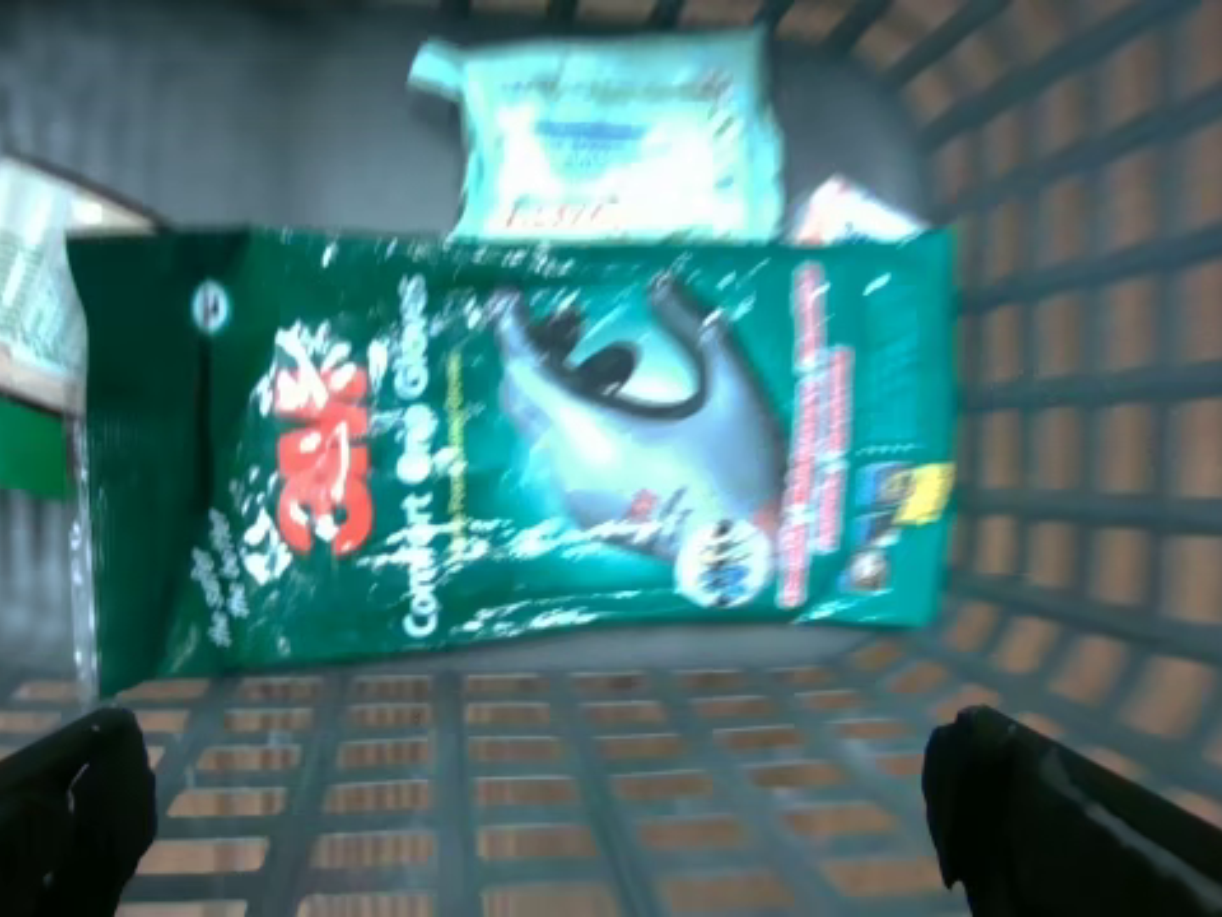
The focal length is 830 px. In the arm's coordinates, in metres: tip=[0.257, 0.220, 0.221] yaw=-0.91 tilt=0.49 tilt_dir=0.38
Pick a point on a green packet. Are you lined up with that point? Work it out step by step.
Green packet: pixel (528, 459)
Going straight down, the gripper lands at: (470, 570)
Offset right in the image ≈ 0.018 m
Offset up in the image ≈ 0.036 m
Image right, in the arm's axes = (cos(yaw), sin(yaw)) = (cos(-0.91), sin(-0.91)) = (0.614, -0.790)
Image up, in the arm's axes = (-sin(yaw), cos(yaw)) = (0.790, 0.614)
Move = offset right × image right + offset up × image up = 0.018 × (0.614, -0.790) + 0.036 × (0.790, 0.614) = (0.039, 0.008) m
Target = tip + move = (0.257, 0.220) + (0.039, 0.008) = (0.296, 0.228) m
Distance to move = √(0.039² + 0.008²) = 0.040 m
Lined up (within 0.02 m)? 0.040 ≥ 0.02, so no
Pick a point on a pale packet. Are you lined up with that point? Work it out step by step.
Pale packet: pixel (612, 128)
Going straight down, the gripper lands at: (470, 570)
Offset right in the image ≈ 0.045 m
Offset up in the image ≈ 0.147 m
Image right, in the arm's axes = (cos(yaw), sin(yaw)) = (cos(-0.91), sin(-0.91)) = (0.614, -0.790)
Image up, in the arm's axes = (-sin(yaw), cos(yaw)) = (0.790, 0.614)
Move = offset right × image right + offset up × image up = 0.045 × (0.614, -0.790) + 0.147 × (0.790, 0.614) = (0.144, 0.055) m
Target = tip + move = (0.257, 0.220) + (0.144, 0.055) = (0.401, 0.275) m
Distance to move = √(0.144² + 0.055²) = 0.154 m
Lined up (within 0.02 m)? 0.154 ≥ 0.02, so no
